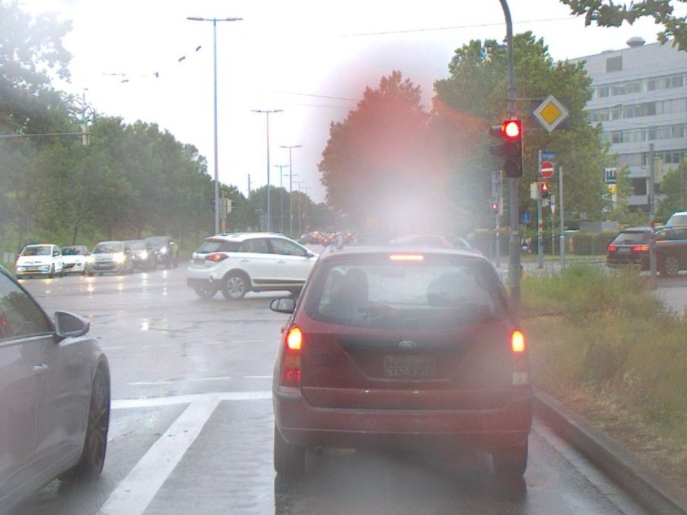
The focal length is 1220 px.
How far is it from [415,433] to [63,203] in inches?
2854

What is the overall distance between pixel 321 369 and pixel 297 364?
0.16 meters

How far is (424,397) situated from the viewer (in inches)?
287

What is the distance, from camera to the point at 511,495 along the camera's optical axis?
7.25 metres

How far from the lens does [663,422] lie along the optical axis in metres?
9.09

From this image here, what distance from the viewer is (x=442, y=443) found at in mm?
7250

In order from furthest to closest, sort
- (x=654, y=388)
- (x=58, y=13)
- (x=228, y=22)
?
1. (x=58, y=13)
2. (x=228, y=22)
3. (x=654, y=388)

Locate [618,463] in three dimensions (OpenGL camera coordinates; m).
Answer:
(1.82, -1.30, -8.04)

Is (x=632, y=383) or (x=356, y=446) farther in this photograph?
(x=632, y=383)

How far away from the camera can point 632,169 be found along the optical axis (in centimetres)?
819

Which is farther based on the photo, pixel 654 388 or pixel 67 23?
pixel 67 23

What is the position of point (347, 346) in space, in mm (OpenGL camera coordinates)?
(25, -508, -7315)

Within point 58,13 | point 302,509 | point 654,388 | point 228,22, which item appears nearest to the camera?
point 302,509

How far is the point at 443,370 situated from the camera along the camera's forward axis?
23.9 feet

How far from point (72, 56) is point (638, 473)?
207 ft

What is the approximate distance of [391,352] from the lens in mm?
7318

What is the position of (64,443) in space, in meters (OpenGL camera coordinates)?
(-1.58, -1.01, -6.99)

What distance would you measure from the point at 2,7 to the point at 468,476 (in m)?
62.1

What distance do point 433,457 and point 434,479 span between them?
15 cm

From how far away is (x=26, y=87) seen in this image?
66611mm

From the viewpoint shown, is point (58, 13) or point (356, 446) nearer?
point (356, 446)

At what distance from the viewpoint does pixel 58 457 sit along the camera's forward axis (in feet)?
21.6

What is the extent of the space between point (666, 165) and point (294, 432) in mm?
3061
